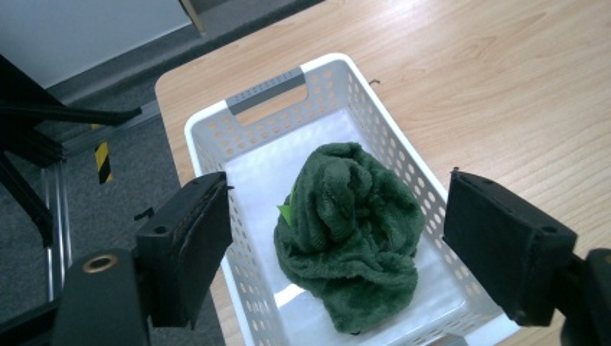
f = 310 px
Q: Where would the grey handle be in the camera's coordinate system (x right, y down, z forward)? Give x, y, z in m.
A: (-0.019, -0.087, 0.302)
